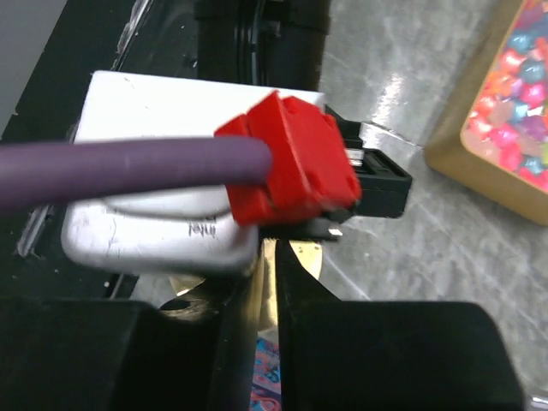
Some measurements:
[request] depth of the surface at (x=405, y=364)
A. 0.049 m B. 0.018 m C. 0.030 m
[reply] C.
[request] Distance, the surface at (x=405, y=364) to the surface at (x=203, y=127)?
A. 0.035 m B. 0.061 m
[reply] B.
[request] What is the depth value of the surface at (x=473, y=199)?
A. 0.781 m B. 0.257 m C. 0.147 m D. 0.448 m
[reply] B.
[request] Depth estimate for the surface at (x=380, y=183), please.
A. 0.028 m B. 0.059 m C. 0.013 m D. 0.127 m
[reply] D.
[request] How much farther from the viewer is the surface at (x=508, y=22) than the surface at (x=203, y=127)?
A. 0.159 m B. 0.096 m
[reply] A.
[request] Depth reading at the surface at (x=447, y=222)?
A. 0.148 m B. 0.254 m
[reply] B.
